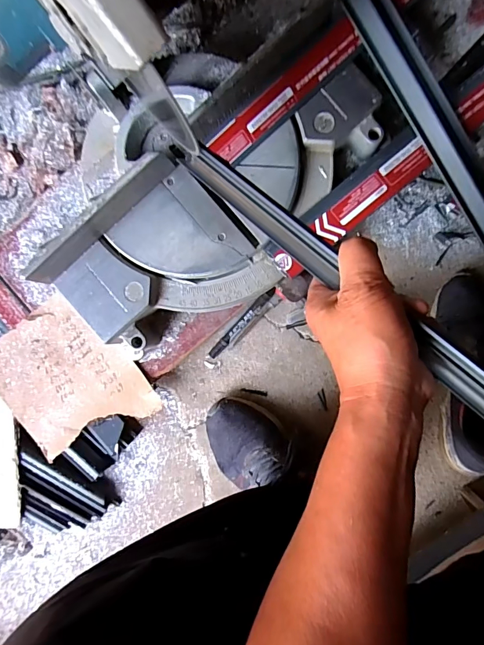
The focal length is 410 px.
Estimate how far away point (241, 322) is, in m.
0.632
